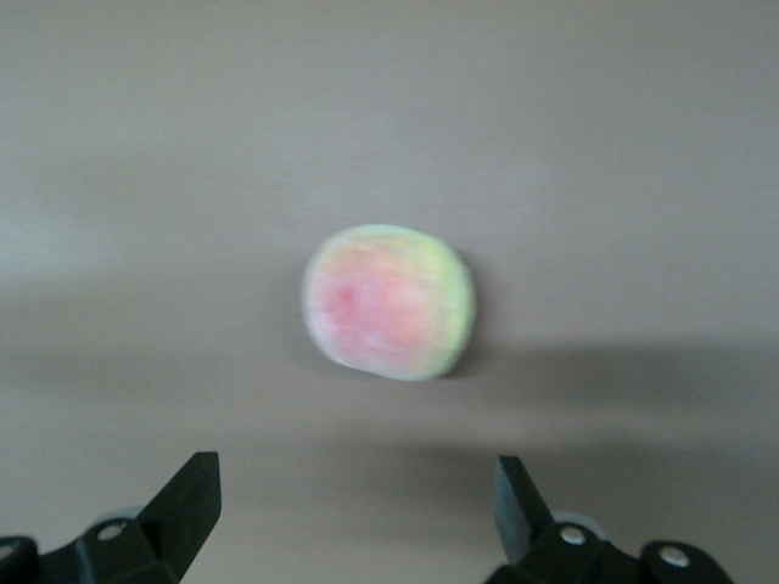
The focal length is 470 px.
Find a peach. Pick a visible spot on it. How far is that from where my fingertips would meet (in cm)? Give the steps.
Where the fingertips would meet: pixel (361, 465), depth ≈ 16.4 cm
Peach: pixel (387, 303), depth ≈ 19.4 cm
Ahead = object depth − fingertip depth = 19.4 − 16.4 = 3.0 cm
Right of the fingertips ≈ 0.9 cm
Down from the fingertips ≈ -5.6 cm
Distance = √(ahead² + right² + down²) = √(3.0² + 0.9² + (-5.6)²) = 6.4 cm
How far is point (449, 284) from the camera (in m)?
0.197
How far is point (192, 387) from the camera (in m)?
0.289
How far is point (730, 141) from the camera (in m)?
0.223
